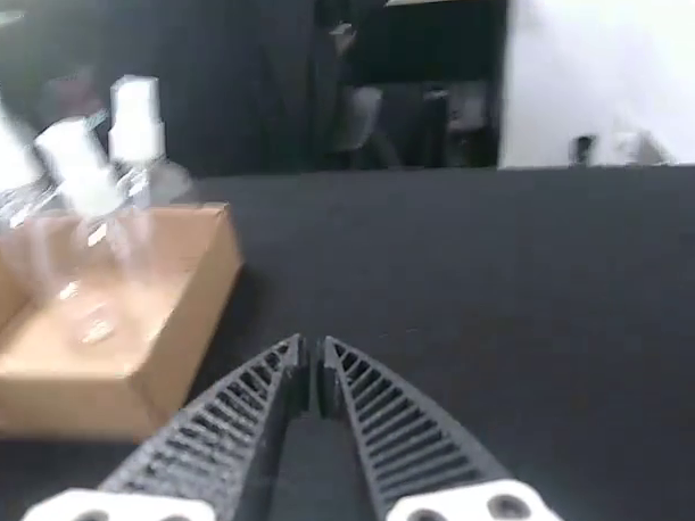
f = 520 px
Q: Does the point at (586, 437) appear closer to the camera than the box at (124, 320) in this picture?
Options: No | Yes
A: Yes
Q: Does the point at (564, 367) appear closer to the camera than the point at (392, 173) in this picture?
Options: No | Yes
A: Yes
Q: Does the point at (605, 427) appear closer to the camera than the point at (58, 517) in this picture?
Options: Yes | No
A: No
Q: Does the point at (229, 134) appear closer to the camera than the point at (390, 221) in this picture?
Options: No | Yes
A: No
